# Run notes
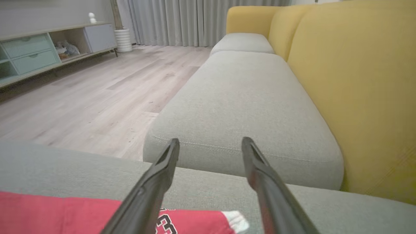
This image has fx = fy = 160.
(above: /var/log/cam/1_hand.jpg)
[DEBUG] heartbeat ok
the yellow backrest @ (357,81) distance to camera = 0.42 m
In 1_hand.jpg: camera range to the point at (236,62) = 0.90 m
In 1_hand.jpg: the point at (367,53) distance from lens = 0.40 m
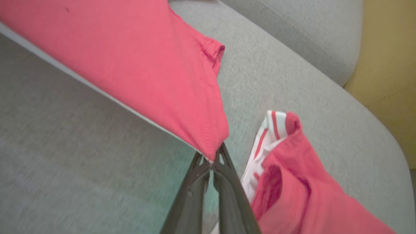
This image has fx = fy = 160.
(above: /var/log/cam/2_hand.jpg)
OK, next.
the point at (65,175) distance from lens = 0.11 m
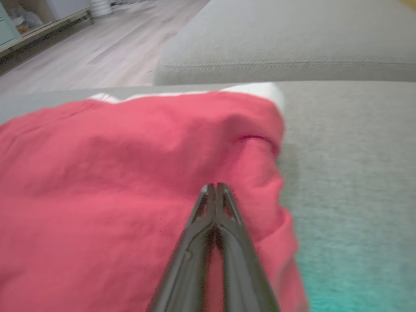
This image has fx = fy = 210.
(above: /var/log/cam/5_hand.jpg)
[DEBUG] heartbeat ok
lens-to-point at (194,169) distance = 0.11 m
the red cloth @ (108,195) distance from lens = 0.11 m
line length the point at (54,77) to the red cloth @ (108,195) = 1.72 m
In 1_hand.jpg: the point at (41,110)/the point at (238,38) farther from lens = The point at (238,38)
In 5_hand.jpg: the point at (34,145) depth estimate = 0.12 m
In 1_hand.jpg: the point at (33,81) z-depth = 1.75 m
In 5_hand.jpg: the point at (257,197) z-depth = 0.09 m
